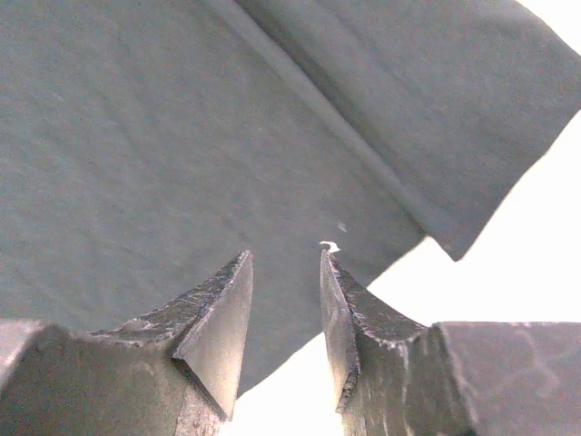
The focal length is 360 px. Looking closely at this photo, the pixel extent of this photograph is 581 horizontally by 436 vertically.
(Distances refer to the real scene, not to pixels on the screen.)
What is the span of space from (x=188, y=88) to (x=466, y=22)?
15.2 cm

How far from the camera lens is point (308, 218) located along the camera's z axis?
0.689 ft

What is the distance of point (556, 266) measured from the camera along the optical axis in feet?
0.689

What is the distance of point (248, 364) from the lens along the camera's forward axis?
238 millimetres

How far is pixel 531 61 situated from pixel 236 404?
0.277 metres

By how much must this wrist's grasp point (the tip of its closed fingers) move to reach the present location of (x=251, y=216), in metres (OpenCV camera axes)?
(-0.023, -0.018, 0.064)

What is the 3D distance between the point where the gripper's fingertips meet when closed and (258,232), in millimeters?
69

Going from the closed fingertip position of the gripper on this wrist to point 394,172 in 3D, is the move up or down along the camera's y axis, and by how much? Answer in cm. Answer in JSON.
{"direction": "up", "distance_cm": 4.3}

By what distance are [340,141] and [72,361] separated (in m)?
0.177

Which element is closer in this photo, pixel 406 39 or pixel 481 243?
pixel 406 39

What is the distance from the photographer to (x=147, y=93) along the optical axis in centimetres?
20.1

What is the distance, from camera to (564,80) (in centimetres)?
18.6

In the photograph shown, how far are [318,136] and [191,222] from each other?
0.300 feet

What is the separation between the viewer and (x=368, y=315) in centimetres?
8.3

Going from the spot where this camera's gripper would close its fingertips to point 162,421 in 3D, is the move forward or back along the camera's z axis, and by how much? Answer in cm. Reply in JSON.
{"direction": "back", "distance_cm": 8.6}

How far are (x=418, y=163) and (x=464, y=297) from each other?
89 millimetres

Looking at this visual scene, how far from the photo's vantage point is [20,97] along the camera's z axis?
0.206m

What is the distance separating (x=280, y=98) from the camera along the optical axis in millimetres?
197

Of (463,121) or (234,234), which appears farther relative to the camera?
(234,234)

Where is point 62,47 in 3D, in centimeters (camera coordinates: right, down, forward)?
(-13.2, -9.5, 19.8)

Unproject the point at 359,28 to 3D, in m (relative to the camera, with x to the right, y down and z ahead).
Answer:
(0.033, -0.099, 0.187)

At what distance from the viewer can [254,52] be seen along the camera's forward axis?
0.631 feet

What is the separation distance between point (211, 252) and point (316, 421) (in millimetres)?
140

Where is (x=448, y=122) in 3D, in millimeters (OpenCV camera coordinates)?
(82, -51, 195)
